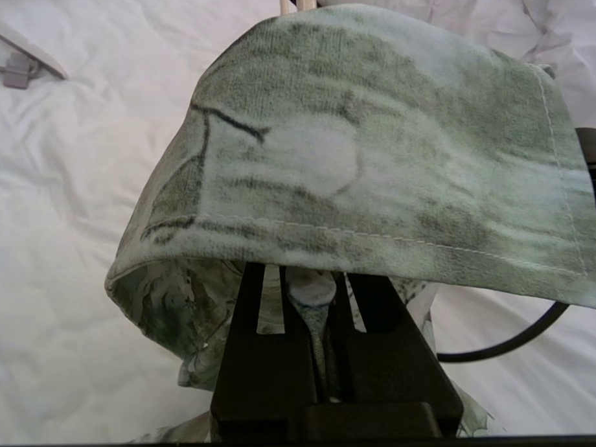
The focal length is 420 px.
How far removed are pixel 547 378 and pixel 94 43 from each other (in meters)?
0.732

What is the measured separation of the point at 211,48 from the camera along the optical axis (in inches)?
25.99

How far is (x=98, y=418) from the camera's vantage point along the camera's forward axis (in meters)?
0.321

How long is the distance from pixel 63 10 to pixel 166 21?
0.524ft

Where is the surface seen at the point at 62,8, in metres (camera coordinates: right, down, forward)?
(-0.378, -0.346, 0.643)

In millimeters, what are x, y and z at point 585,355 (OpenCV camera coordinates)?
(318, 147, 491)

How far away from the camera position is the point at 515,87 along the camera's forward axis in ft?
0.363

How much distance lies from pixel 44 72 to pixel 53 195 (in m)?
0.236

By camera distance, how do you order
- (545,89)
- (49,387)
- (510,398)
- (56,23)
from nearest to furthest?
(545,89), (49,387), (510,398), (56,23)

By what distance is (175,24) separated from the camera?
678mm

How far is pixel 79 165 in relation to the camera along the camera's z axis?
18.39 inches

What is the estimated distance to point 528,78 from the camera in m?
0.113

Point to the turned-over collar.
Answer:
(367,149)

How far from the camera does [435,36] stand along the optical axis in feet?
0.358

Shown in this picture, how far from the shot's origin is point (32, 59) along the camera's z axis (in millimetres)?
560

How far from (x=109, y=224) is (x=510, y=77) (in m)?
0.408

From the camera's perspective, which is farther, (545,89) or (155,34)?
(155,34)

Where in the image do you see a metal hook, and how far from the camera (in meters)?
(11, 65), 0.546 meters
